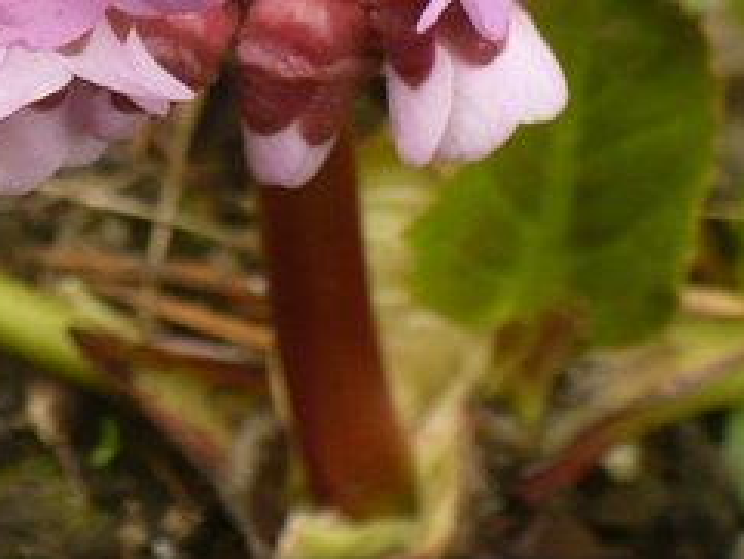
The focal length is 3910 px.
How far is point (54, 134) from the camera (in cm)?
34.8
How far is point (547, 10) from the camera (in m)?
0.406
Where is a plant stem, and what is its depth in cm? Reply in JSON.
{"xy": [334, 344], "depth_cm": 38.9}
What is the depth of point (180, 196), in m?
0.459
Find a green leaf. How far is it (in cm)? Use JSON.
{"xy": [585, 168], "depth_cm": 41.4}
